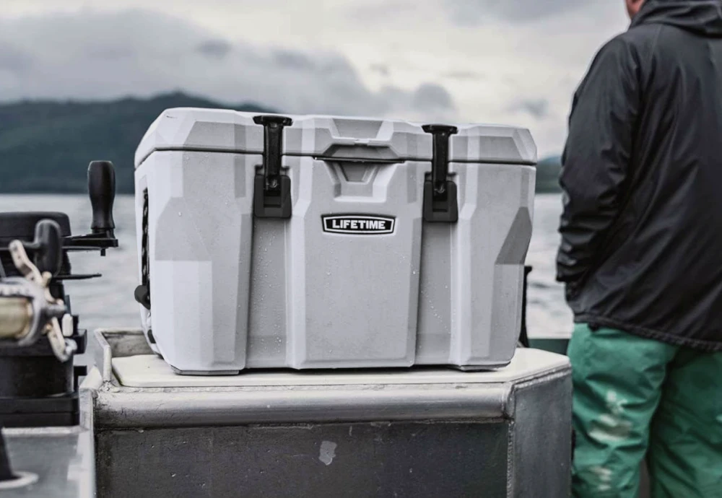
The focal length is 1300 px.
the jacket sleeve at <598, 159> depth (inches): 106
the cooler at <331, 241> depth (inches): 93
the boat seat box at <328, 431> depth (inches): 92
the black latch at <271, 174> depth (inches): 92
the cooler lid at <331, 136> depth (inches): 93
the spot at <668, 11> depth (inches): 108
